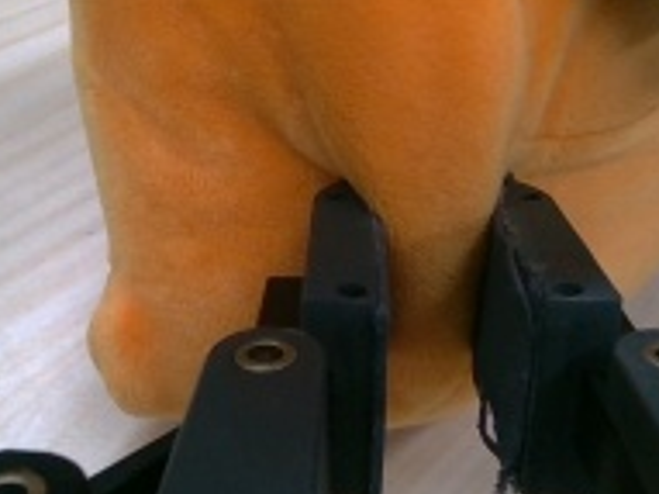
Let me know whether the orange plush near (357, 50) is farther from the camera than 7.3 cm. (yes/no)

yes

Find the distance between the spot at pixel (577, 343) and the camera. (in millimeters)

approximately 75 mm

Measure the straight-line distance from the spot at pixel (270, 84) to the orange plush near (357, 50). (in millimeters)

approximately 15 mm

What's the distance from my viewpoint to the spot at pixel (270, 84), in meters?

approximately 0.105 m

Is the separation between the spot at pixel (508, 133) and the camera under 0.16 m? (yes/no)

yes

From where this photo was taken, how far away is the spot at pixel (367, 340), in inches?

approximately 3.0 in

